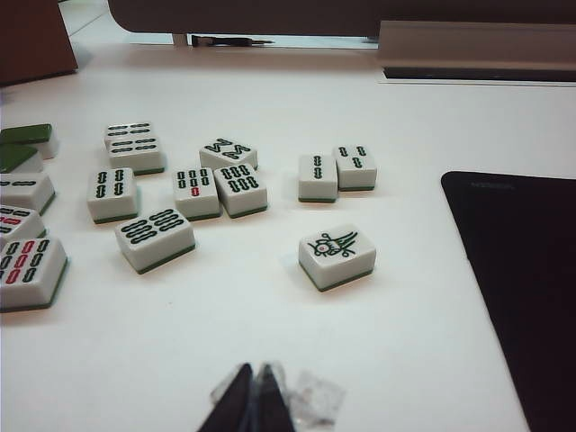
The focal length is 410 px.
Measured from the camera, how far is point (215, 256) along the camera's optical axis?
291mm

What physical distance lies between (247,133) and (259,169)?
0.248ft

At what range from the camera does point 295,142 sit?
42.8 centimetres

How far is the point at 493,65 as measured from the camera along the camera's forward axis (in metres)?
0.64

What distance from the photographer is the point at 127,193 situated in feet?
1.03

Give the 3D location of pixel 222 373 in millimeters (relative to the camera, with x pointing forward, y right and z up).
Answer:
(221, -39, -84)

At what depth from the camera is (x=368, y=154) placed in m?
0.37

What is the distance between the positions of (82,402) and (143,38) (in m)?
0.67

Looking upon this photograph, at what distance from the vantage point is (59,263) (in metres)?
0.27

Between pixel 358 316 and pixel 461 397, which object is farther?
pixel 358 316

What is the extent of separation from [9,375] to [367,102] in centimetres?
45.0

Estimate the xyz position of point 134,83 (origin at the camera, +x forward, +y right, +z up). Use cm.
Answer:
(55.2, -21.6, 18.0)

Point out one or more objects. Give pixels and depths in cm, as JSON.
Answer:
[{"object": "mat", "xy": [523, 296], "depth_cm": 26.5}]

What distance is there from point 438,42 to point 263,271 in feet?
1.74

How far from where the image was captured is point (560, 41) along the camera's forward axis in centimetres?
63.5

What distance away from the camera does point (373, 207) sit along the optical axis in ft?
1.12

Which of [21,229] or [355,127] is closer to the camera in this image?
[21,229]

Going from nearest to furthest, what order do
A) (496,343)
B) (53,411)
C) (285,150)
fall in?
1. (53,411)
2. (496,343)
3. (285,150)
